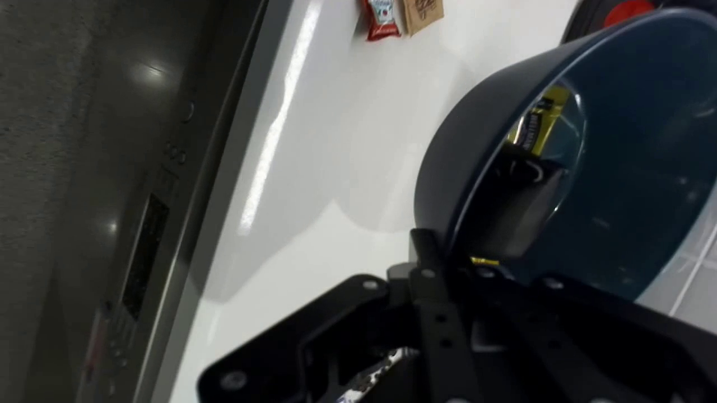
Q1. More than 200 cm between the camera and the point at (6, 257)? Format: JSON
A1. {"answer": false}

Q2. How much further away from here is the point at (158, 365) than the point at (416, 247)? [cm] Roughly is fine. Format: JSON
A2. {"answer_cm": 24}

Q3. Is the point at (37, 339) nearer to the point the photo was taken from than the point at (633, 83)? Format: JSON
A3. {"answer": false}

